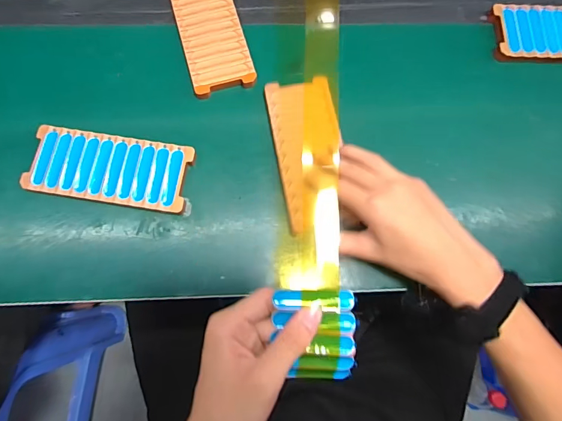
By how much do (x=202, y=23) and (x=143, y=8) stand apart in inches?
3.30

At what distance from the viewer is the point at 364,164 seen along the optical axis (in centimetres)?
37.4

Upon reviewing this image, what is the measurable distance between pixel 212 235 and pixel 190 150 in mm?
95

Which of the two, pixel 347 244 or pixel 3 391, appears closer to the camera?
pixel 347 244

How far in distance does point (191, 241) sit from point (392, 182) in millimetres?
212

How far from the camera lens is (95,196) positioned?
39.6 cm

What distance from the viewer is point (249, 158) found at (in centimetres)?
42.7

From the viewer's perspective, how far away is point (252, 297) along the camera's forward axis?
308mm

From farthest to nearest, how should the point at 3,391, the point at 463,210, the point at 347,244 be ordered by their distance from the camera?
1. the point at 3,391
2. the point at 463,210
3. the point at 347,244

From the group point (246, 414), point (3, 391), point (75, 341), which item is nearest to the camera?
point (246, 414)

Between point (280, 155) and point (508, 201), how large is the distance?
10.26 inches

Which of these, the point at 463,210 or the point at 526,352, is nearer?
the point at 526,352

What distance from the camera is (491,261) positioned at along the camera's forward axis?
1.137 ft

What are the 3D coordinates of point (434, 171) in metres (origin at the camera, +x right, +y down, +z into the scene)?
(0.173, -0.048, 0.448)

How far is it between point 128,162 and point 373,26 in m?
0.34

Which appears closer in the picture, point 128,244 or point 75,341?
point 128,244

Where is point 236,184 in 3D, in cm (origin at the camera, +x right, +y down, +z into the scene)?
(-5.1, -3.1, 42.3)

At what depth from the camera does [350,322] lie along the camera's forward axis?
12.00 inches

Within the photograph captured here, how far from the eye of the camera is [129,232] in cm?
40.5

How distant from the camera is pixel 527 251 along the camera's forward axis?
1.422 ft

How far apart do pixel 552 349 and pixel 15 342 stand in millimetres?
661

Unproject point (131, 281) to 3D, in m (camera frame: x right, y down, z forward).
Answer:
(-0.156, 0.071, 0.400)

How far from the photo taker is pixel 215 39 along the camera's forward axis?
1.455 ft
